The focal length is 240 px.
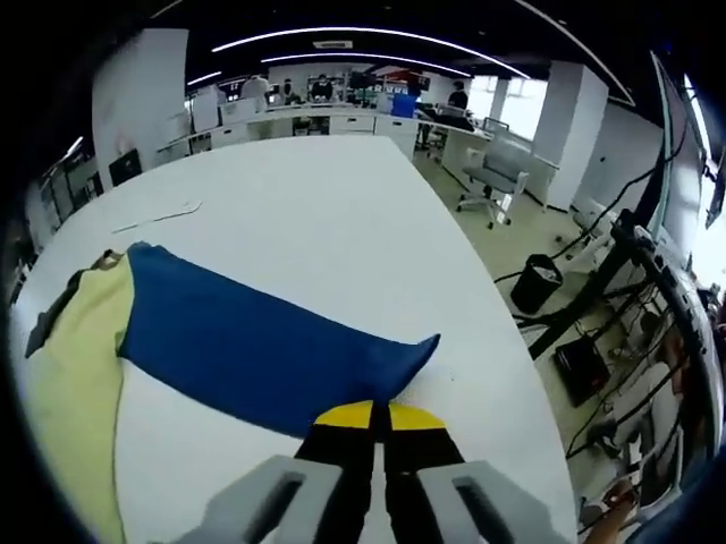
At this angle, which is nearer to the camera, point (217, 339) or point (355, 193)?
point (217, 339)

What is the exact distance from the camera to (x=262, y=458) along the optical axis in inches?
4.67

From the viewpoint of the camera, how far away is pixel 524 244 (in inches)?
72.94

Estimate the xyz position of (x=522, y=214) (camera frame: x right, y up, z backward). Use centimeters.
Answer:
(175.4, 90.3, -234.3)

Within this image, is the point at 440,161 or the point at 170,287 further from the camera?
the point at 440,161

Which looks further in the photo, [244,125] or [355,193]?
[244,125]

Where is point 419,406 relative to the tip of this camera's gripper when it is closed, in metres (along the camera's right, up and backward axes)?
(0.022, -0.029, -0.031)

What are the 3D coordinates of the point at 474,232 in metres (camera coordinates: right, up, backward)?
(0.841, 0.486, -1.841)

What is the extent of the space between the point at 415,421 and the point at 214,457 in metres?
0.146

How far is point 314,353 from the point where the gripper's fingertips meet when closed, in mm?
74

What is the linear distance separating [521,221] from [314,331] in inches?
107.09

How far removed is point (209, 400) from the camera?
13.7 centimetres

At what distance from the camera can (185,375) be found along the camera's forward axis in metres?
0.144

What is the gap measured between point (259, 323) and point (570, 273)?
8.085ft

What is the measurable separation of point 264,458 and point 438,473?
5.04 inches

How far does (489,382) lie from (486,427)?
0.041 metres

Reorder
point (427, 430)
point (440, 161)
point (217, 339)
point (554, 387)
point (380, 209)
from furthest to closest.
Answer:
point (440, 161) → point (554, 387) → point (380, 209) → point (217, 339) → point (427, 430)

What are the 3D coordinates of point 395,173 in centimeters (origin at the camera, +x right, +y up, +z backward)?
(4.6, 25.5, -47.7)

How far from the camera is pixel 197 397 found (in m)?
0.137

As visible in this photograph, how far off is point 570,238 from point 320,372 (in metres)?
3.258

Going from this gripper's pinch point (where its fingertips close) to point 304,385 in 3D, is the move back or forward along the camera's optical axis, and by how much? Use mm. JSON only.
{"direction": "forward", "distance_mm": 29}

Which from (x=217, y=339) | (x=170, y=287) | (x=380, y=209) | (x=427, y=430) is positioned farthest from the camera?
(x=380, y=209)

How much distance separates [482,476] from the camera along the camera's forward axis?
0.047m

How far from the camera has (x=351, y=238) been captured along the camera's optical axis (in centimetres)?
29.2

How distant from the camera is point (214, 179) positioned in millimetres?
434

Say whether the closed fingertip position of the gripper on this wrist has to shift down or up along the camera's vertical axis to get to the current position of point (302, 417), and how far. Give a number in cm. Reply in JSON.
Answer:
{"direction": "down", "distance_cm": 3.0}

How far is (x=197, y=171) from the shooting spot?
0.494m
